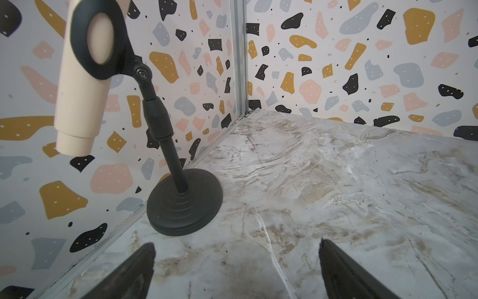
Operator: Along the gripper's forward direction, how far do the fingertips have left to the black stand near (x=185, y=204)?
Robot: 12.0 cm more.
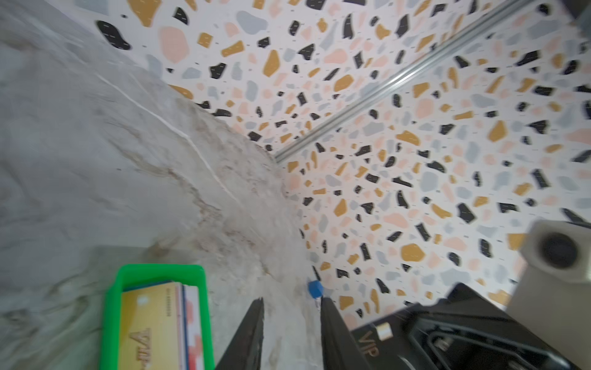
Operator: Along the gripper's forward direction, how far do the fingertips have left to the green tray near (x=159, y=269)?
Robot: 9.5 cm more.
